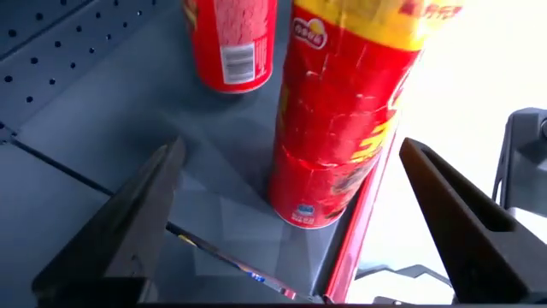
Give me the range from the camera to the spot at (x=149, y=202). Use a full sentence. Looking through the camera, the spot at (x=149, y=202) is about 0.092 m away.
How far does the spot at (x=173, y=128) lie from the point of view of this shot? Use a full sentence. The camera's distance to the spot at (x=173, y=128) comes out to 0.259 m.
Find the distance between the spot at (x=294, y=67) and the camera. Use a full sentence. The distance between the lens and the spot at (x=294, y=67) is 0.116 m.
Where along the depth axis is the spot at (x=335, y=75), counting from the camera? Use a full sentence. The camera sees the spot at (x=335, y=75) at a depth of 0.105 m.
distance camera the spot at (x=531, y=130)
Use a full sentence. The image puts the spot at (x=531, y=130) at a depth of 0.429 m.
